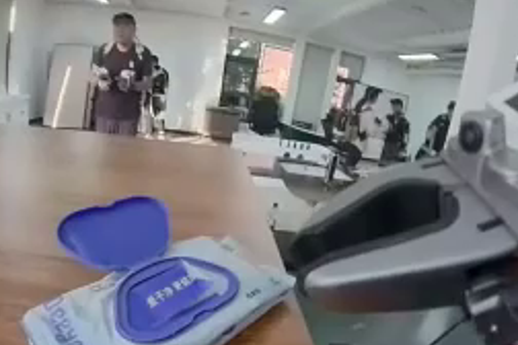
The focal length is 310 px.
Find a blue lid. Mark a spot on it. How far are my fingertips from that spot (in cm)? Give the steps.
Where the fingertips would meet: pixel (271, 333), depth ≈ 11.0 cm
Blue lid: pixel (116, 237), depth ≈ 27.2 cm
Ahead = object depth − fingertip depth = 27.2 − 11.0 = 16.2 cm
Right of the fingertips ≈ -13.2 cm
Down from the fingertips ≈ -1.1 cm
Straight-line distance = √(ahead² + right² + down²) = √(16.2² + (-13.2)² + (-1.1)²) = 20.9 cm
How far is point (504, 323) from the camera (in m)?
0.130
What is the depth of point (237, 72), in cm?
446.9
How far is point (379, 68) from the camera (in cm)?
439.2
